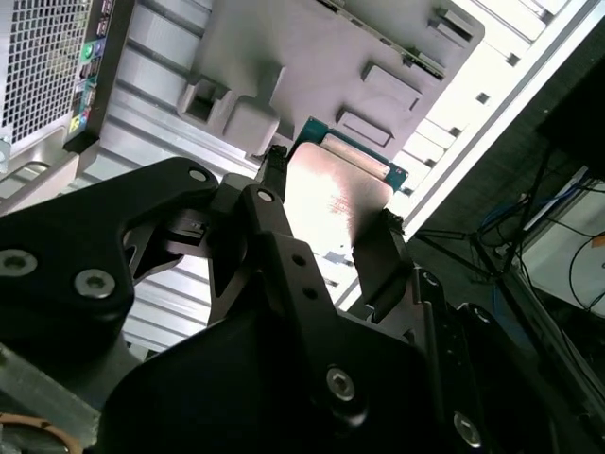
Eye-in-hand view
Point (92, 257) appears at a camera distance of 2.6 in.
Point (340, 20) appears at a camera distance of 12.7 in.
Point (563, 282) appears at a camera distance of 55.7 in.
Point (251, 364) appears at a camera distance of 2.6 in.
Point (235, 16) appears at a camera distance of 12.7 in.
Point (76, 118) appears at a camera distance of 13.3 in.
In camera coordinates, point (517, 43) has a depth of 13.2 in.
Point (235, 16) and point (92, 257) are 12.5 in apart.
